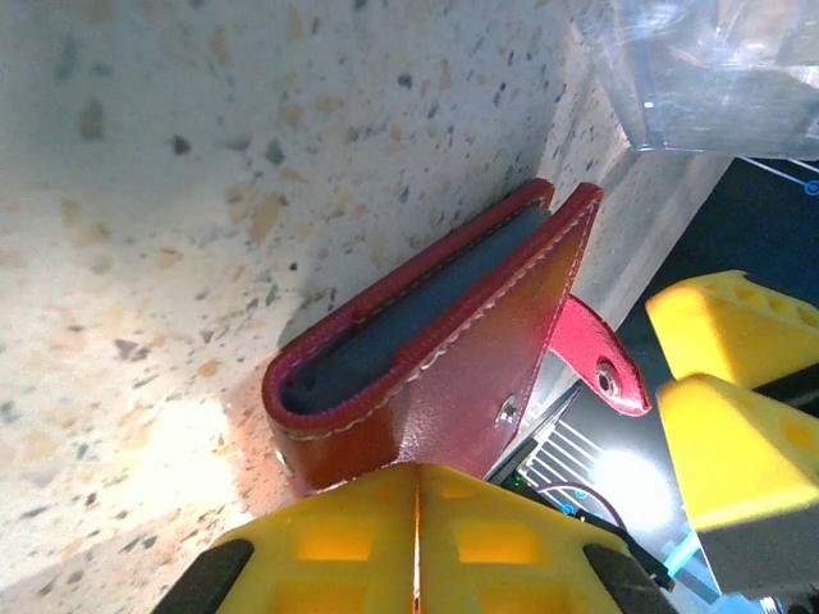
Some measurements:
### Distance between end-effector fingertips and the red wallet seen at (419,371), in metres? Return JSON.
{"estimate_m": 0.032}

